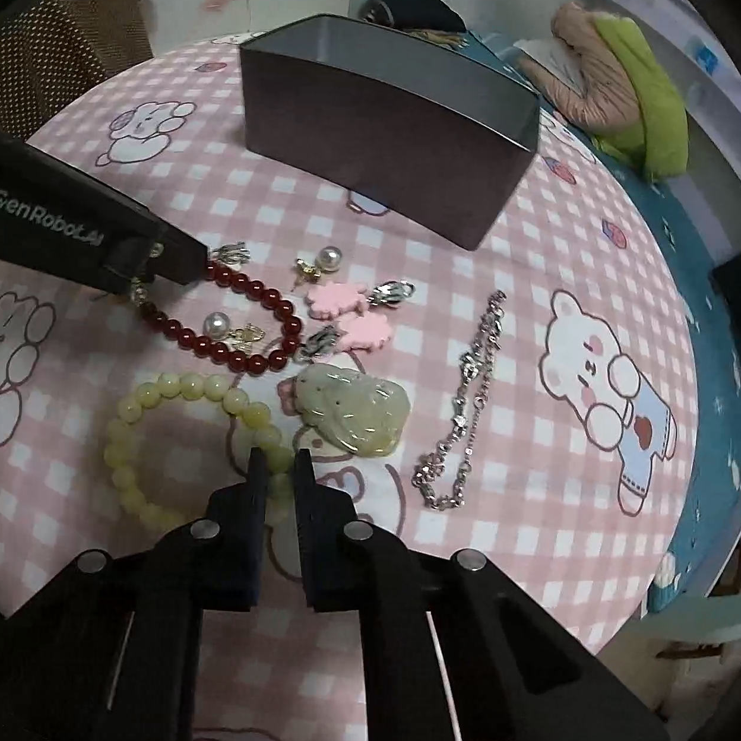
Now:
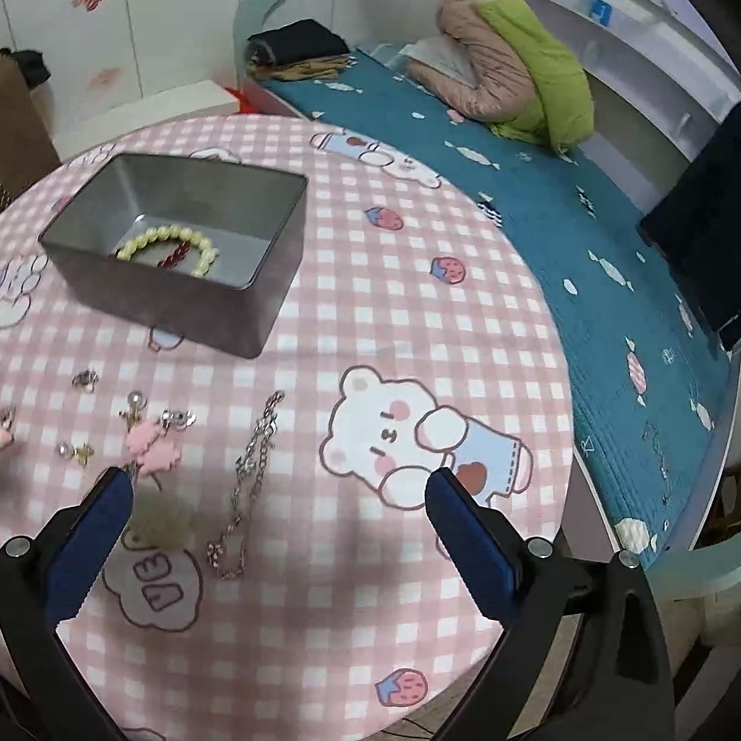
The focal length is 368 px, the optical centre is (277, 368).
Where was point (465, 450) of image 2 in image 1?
[639, 403]
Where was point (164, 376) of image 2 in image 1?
[369, 240]
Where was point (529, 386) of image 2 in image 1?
[674, 361]
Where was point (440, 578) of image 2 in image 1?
[616, 531]
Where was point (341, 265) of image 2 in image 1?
[535, 195]
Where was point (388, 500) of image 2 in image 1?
[591, 436]
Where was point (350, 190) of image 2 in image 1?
hidden
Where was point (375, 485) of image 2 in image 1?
[582, 417]
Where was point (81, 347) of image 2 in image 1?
[249, 191]
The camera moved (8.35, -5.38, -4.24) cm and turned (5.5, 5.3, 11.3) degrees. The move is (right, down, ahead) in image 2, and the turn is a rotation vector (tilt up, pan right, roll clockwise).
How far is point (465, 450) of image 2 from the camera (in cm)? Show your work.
Same point in image 1: (639, 403)
Lens distortion: too large to triangulate
Depth by eye ≈ 18.9 cm
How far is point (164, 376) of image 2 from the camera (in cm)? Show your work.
Same point in image 1: (369, 240)
Lens distortion: too large to triangulate
Depth by eye ≈ 21.0 cm
